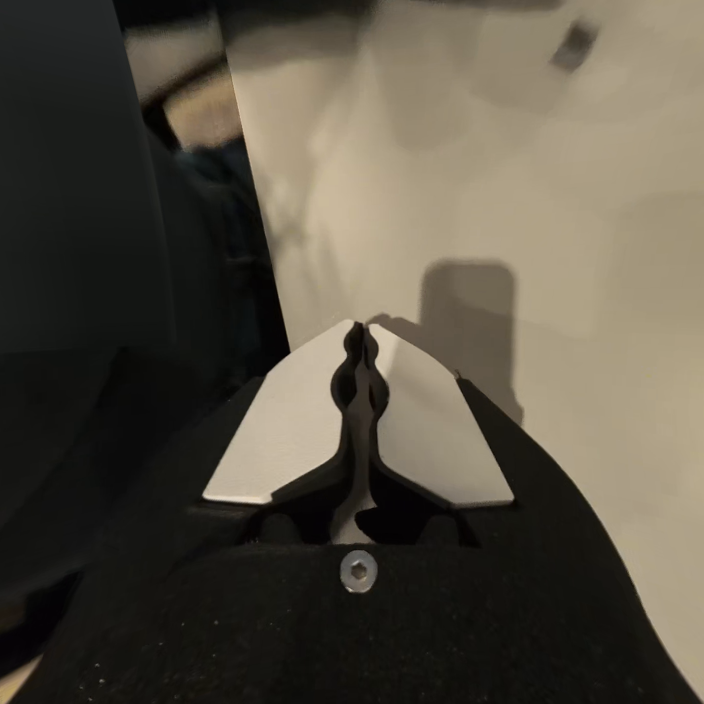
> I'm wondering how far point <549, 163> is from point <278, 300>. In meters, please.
0.172
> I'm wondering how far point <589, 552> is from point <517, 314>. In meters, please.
0.130
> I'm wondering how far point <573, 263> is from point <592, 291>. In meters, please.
0.017
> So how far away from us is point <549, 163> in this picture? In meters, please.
0.171
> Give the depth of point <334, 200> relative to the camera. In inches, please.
7.8
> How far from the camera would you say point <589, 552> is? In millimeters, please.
55
